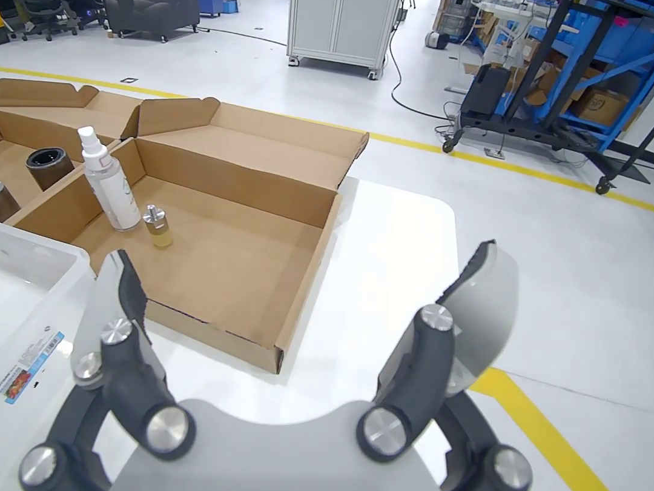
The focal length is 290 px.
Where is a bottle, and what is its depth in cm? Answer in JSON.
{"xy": [104, 183], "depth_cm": 33.6}
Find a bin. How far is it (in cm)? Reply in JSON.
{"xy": [3, 262], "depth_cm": 32.4}
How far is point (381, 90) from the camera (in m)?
2.422
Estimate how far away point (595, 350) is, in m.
0.890
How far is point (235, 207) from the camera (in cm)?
44.1
